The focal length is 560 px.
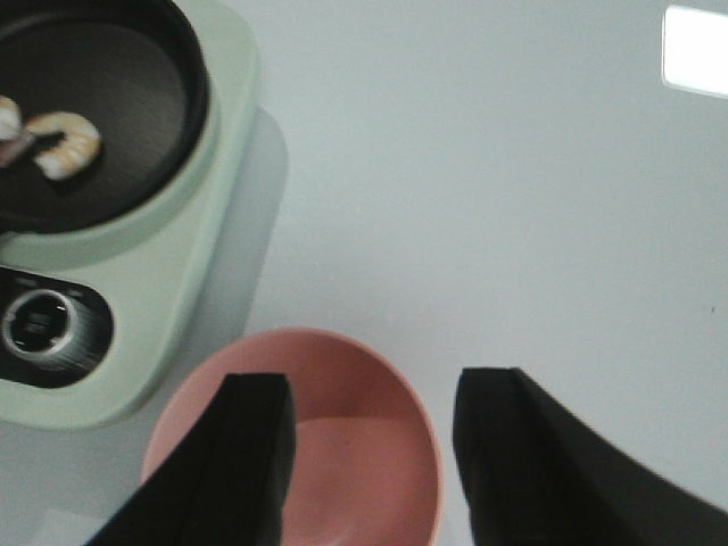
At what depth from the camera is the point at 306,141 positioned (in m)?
0.38

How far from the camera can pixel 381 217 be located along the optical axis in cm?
35.8

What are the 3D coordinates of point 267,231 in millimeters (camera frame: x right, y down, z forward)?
(-58, -18, 348)

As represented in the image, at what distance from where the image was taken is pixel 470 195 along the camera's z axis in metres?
0.37

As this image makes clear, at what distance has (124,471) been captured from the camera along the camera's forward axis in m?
0.30

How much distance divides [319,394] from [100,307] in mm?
116

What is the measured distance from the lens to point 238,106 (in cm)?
31.9

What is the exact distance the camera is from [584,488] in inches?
2.83

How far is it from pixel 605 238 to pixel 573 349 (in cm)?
8.0

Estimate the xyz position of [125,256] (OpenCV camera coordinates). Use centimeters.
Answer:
(-11.7, -0.2, 28.1)

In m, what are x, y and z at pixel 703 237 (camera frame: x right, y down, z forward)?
(0.222, -0.015, 0.366)

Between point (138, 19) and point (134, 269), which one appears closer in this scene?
point (134, 269)

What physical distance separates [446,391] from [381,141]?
173 mm

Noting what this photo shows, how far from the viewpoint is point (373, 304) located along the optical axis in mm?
332

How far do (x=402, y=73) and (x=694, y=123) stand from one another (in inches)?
8.27

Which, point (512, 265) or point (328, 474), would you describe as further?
point (512, 265)

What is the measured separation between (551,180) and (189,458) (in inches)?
13.45

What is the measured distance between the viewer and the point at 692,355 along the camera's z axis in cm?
33.5

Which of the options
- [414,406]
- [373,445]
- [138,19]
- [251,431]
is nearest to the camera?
[251,431]

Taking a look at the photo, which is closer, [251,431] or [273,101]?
[251,431]

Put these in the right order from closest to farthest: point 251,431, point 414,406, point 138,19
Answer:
point 251,431 → point 414,406 → point 138,19

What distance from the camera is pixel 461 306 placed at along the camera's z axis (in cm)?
33.8

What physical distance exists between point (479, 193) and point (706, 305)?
0.15 m
